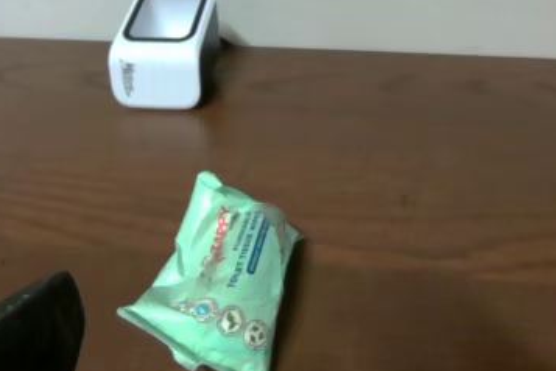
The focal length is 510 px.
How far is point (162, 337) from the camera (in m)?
0.23
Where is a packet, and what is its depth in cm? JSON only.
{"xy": [206, 310], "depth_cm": 24.2}
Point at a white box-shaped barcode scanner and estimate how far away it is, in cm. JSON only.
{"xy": [167, 41], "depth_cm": 46.4}
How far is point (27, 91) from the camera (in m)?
0.52
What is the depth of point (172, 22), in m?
0.49
